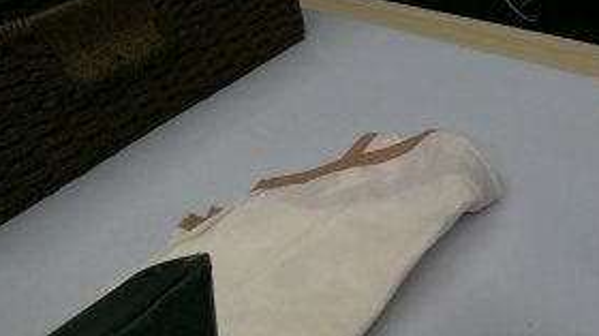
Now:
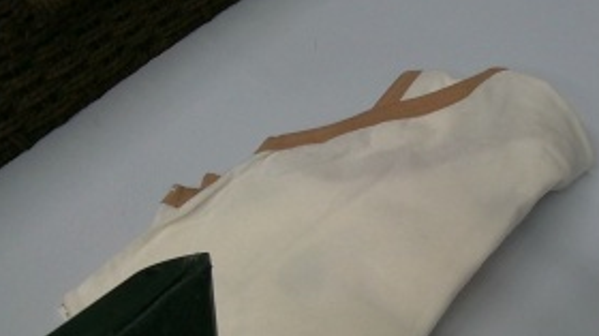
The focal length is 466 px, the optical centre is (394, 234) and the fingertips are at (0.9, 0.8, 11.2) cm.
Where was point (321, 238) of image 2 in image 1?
[305, 247]
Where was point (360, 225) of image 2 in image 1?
[334, 237]
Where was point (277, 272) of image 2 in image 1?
[271, 272]
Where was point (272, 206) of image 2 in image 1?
[266, 227]
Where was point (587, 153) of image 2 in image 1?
[495, 185]
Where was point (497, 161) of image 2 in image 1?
[432, 190]
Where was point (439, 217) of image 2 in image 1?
[392, 228]
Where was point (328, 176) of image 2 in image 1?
[309, 205]
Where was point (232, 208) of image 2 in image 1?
[233, 230]
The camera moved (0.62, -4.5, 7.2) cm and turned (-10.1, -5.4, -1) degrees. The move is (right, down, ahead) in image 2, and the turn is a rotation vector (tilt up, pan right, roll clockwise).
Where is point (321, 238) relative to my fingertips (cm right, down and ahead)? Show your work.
In image 1: (305, 247)
Lens distortion: small
Corrected for the turn = (305, 247) rotated by (10.1, 5.4, 1) degrees = (350, 163)
Parallax in y = 163 - 238 = -75 px
Pixels from centre = 163 - 234 = -71 px
Depth = (focal length * move down - pixels from centre * move ahead) / parallax = (466 * (-4.5) - (-71) * 7.2) / (-75) = (-2097 - (-511.2)) / (-75) = -1585.8 / (-75) = 21.1 cm
Right of the camera = (x - centre x) * depth / focal length = (321 - 394) * 21.1 / 466 = -3.3 cm
Down from the camera = (y - centre y) * depth / focal length = (238 - 234) * 21.1 / 466 = 0.2 cm
Offset = (right, down, depth) - fingertips = (-3.3, 0.2, 21.1) - (0.9, 0.8, 11.2) = (-4.2, -0.6, 9.9) cm
Between the fingers? no
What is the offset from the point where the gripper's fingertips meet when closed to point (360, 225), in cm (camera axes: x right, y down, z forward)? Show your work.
In image 1: (334, 237)
Lens distortion: small
Corrected for the turn = (334, 237) rotated by (10.1, 5.4, 1) degrees = (378, 154)
Parallax in y = 154 - 225 = -71 px
Pixels from centre = 154 - 234 = -80 px
Depth = (focal length * move down - pixels from centre * move ahead) / parallax = (466 * (-4.5) - (-80) * 7.2) / (-71) = (-2097 - (-576)) / (-71) = -1521 / (-71) = 21.4 cm
Right of the camera = (x - centre x) * depth / focal length = (360 - 394) * 21.4 / 466 = -1.6 cm
Down from the camera = (y - centre y) * depth / focal length = (225 - 234) * 21.4 / 466 = -0.4 cm
Offset = (right, down, depth) - fingertips = (-1.6, -0.4, 21.4) - (0.9, 0.8, 11.2) = (-2.5, -1.2, 10.2) cm
Between the fingers? no
